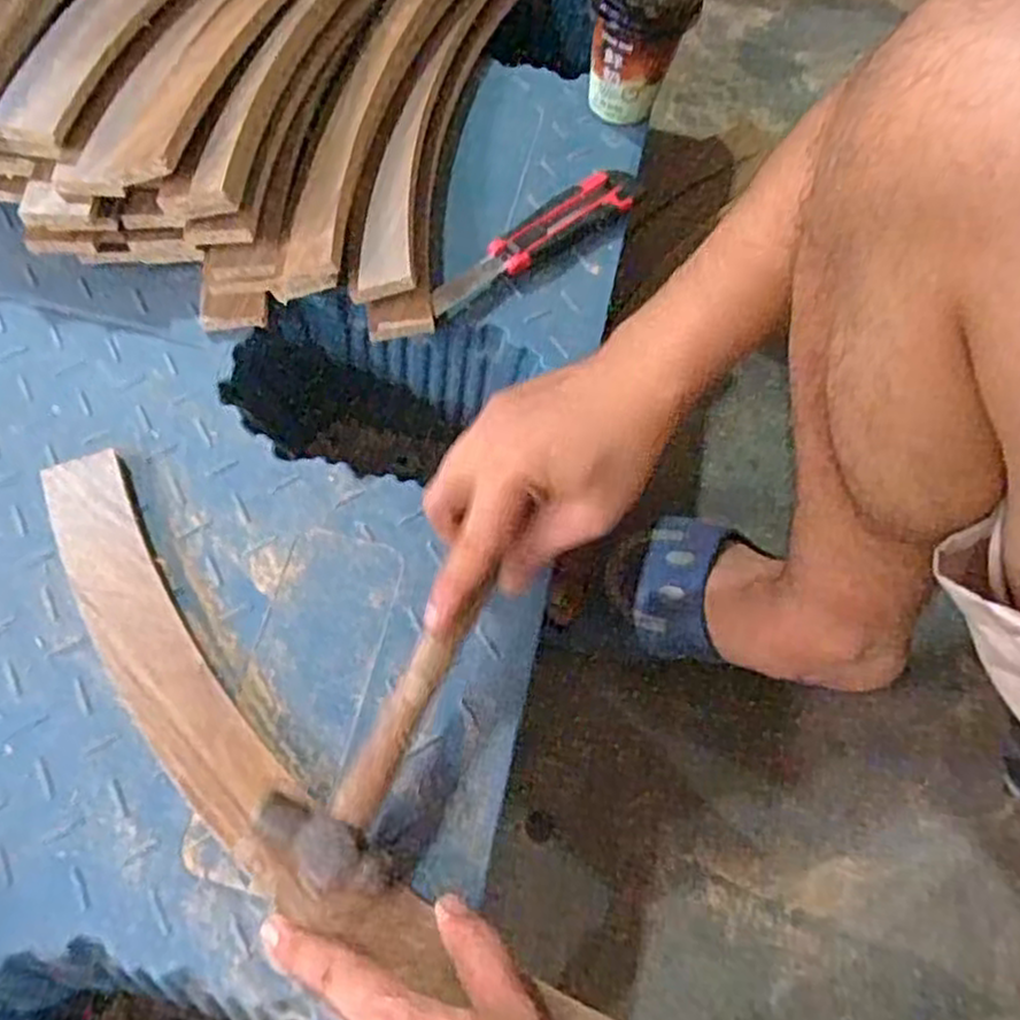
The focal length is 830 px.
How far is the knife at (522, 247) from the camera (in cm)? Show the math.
Edge pixels: (432, 299), (634, 179)
Actual size parallel to the image plane ≈ 17.6 cm
Size in pixels = √((634 − 432)² + (299 − 179)²) = 235 px
Depth = focal length × actual size ÷ size in pixels = 830 × 17.6 ÷ 235 = 62.2 cm
